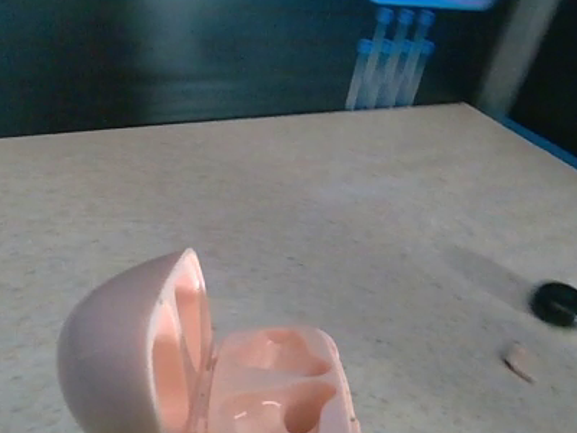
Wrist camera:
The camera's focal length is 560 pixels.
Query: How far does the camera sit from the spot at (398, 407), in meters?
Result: 0.361 m
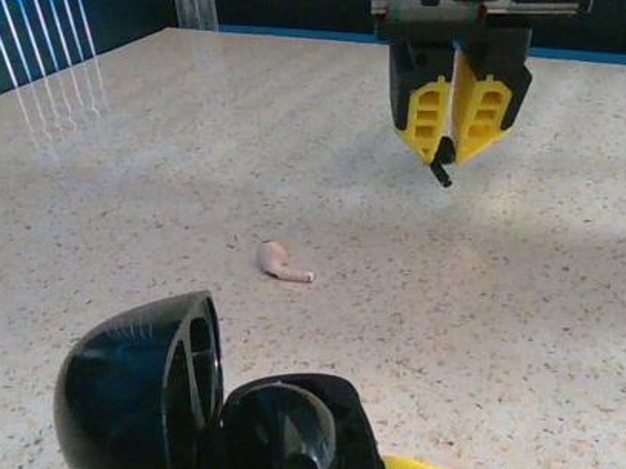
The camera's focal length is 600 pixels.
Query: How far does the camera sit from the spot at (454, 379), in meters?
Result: 0.240 m
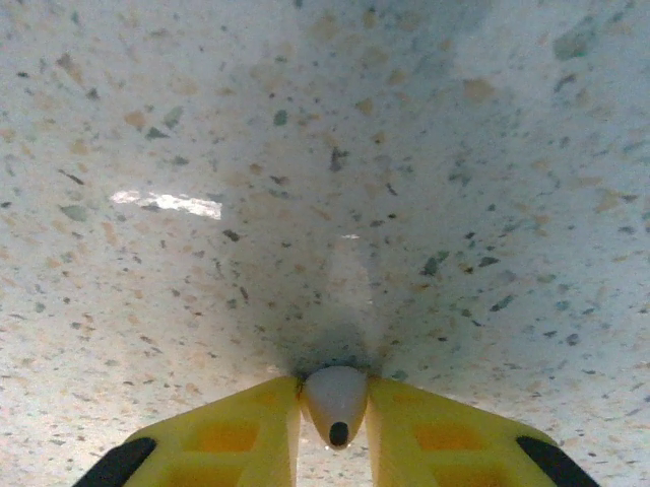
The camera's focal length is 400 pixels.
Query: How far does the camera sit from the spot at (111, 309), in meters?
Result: 0.083 m
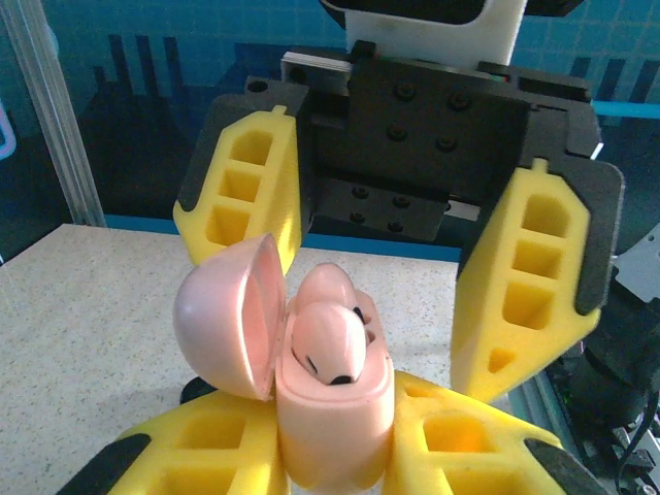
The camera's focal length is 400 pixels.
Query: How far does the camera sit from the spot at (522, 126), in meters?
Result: 0.110 m
